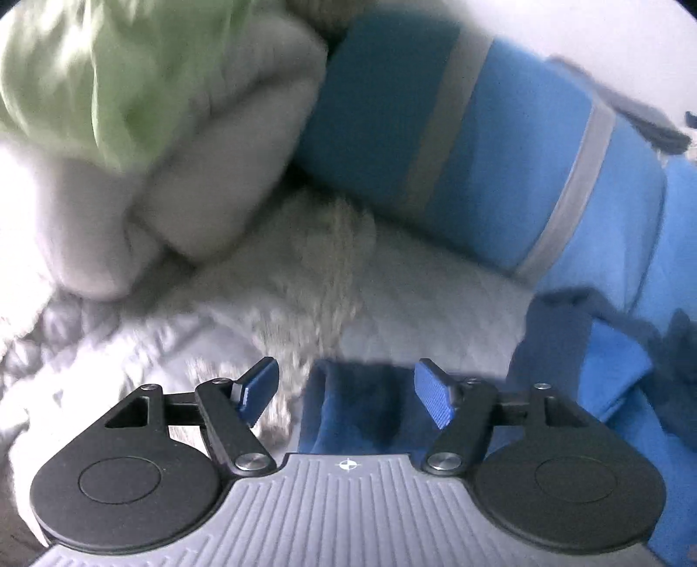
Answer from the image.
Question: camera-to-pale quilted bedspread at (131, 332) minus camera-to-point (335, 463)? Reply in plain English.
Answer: The camera's distance to the pale quilted bedspread at (131, 332) is greater than its distance to point (335, 463) by 22.0 centimeters.

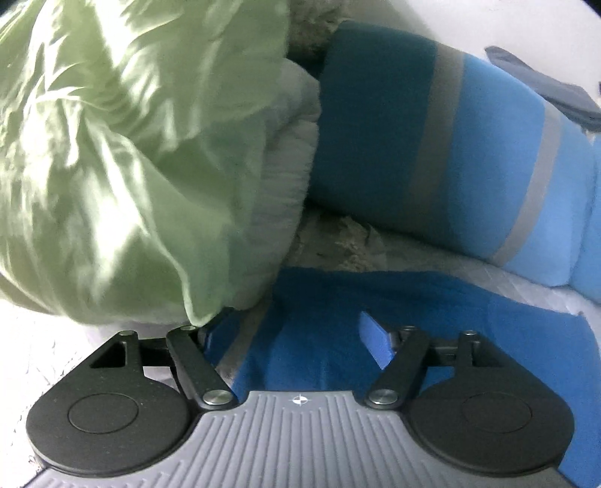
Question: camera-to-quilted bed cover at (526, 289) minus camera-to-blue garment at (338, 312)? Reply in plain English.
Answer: The camera's distance to the quilted bed cover at (526, 289) is greater than its distance to the blue garment at (338, 312) by 10.0 centimeters.

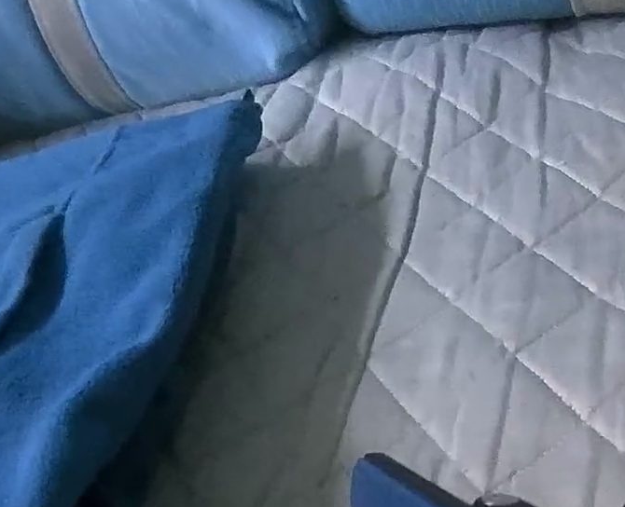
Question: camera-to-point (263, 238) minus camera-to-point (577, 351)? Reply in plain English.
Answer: The camera's distance to point (263, 238) is greater than its distance to point (577, 351) by 10.9 centimeters.

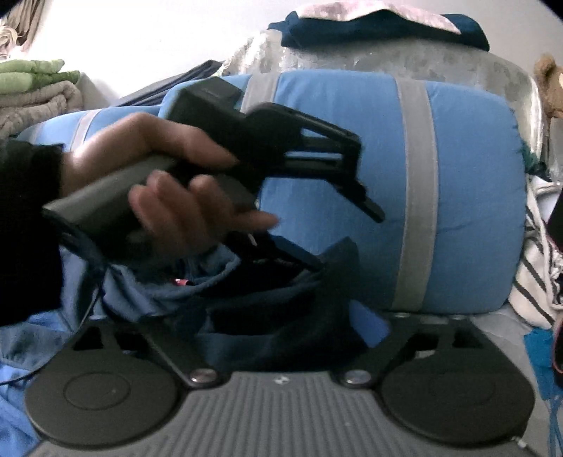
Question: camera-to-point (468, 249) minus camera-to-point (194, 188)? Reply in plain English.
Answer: The camera's distance to point (468, 249) is greater than its distance to point (194, 188) by 10.5 centimeters.

